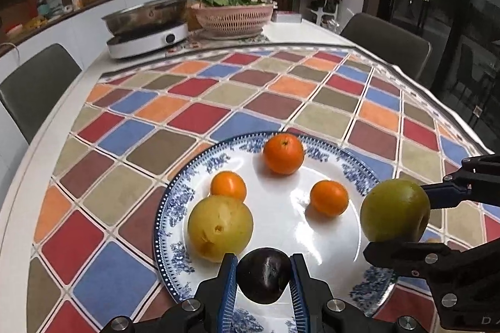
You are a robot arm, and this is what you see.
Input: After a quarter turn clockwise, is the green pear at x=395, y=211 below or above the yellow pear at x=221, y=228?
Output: Below
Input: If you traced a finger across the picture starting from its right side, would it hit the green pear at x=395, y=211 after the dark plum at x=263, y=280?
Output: No
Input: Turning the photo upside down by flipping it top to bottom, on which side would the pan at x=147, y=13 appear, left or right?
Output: Left
